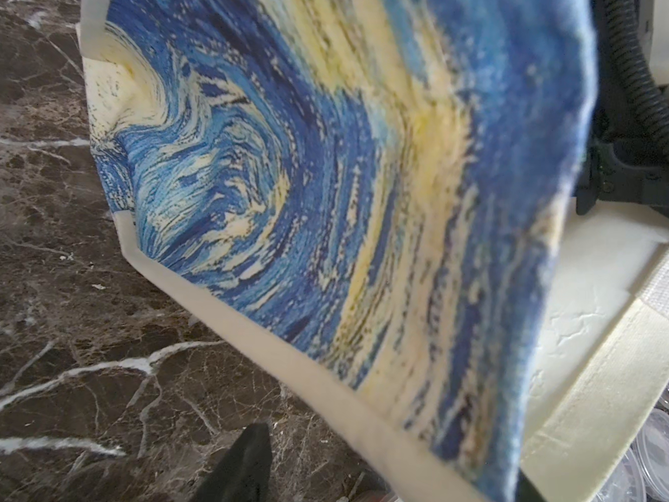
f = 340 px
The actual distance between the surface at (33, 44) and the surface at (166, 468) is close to 31cm.
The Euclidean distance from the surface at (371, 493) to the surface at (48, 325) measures 23cm.
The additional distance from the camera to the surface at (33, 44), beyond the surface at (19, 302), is 6cm.
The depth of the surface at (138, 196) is 20cm.
